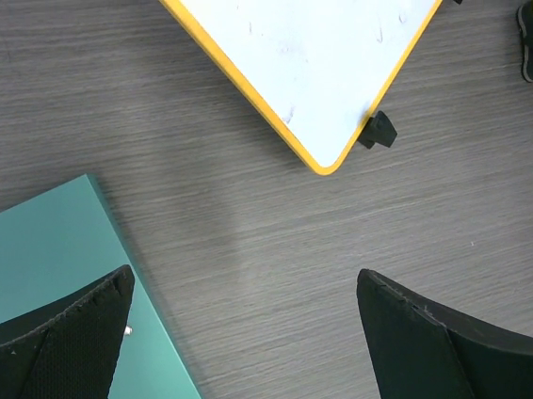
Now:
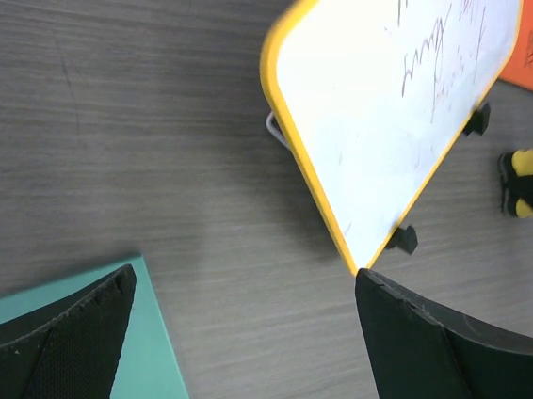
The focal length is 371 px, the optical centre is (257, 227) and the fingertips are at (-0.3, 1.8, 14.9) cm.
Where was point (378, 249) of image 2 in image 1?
[347, 144]
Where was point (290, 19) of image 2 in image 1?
out of view
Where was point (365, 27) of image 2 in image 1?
out of view
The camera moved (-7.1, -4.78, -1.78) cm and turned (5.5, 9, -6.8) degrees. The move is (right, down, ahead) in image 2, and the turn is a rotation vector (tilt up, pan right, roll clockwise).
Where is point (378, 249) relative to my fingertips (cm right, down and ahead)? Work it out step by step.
In image 1: (347, 144)
Lens distortion: small
Without the rotation = (347, 144) rotated by (-5.5, -9, 6.8) degrees = (293, 190)
Shift in x = 293 - 378 = -85 px
Pixels from centre = 293 - 257 = 36 px
Depth = (focal length * move right - pixels from centre * move ahead) / shift = (371 * (-7.1) - 36 * (-1.78)) / (-85) = (-2634.1 - (-64.08)) / (-85) = -2570.02 / (-85) = 30.2 cm
Right of the camera = (x - centre x) * depth / focal length = (378 - 257) * 30.2 / 371 = 9.8 cm
Down from the camera = (y - centre y) * depth / focal length = (249 - 227) * 30.2 / 371 = 1.8 cm
From the fingertips = (right, down, depth) - fingertips = (9.8, 1.8, 30.2) - (-0.3, 1.8, 14.9) = (10.1, 0.0, 15.3) cm
Between the fingers? no
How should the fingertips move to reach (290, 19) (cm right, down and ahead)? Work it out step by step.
In image 1: out of view, so can't triangulate
Estimated depth ~ 15.4 cm
Right of the camera ~ 1.4 cm
Down from the camera ~ -8.8 cm
From the fingertips = (right, down, depth) - fingertips = (1.4, -8.8, 15.4) - (-0.3, 1.8, 14.9) = (1.7, -10.6, 0.5) cm
Between the fingers? no
